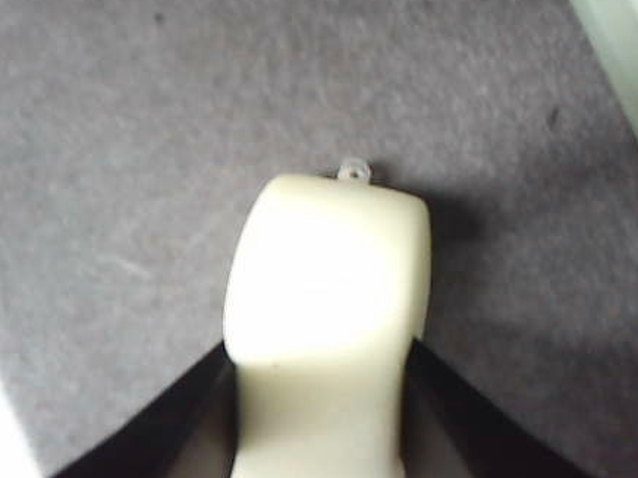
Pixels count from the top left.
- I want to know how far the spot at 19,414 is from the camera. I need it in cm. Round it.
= 16
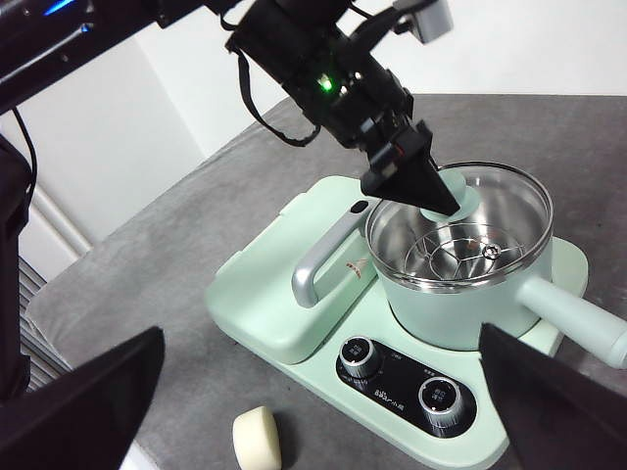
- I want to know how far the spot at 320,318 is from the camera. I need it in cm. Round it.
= 44
